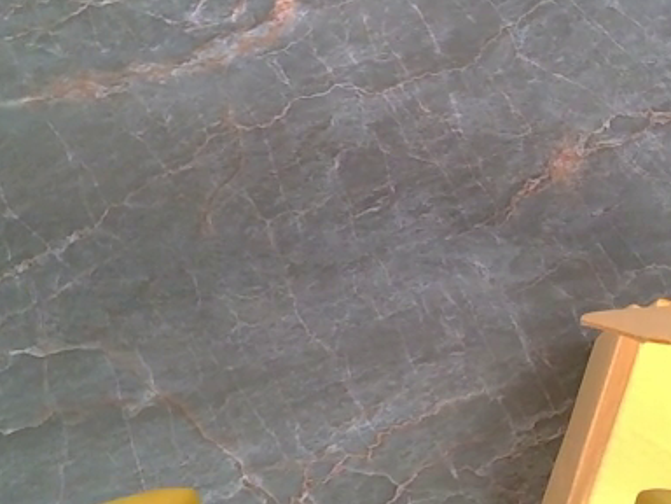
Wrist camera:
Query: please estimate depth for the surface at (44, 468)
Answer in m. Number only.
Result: 0.195
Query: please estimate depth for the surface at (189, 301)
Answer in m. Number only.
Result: 0.212
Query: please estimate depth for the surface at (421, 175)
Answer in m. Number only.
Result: 0.231
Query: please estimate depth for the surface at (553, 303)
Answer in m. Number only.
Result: 0.221
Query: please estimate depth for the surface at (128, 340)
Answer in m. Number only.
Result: 0.207
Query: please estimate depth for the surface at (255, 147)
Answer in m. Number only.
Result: 0.229
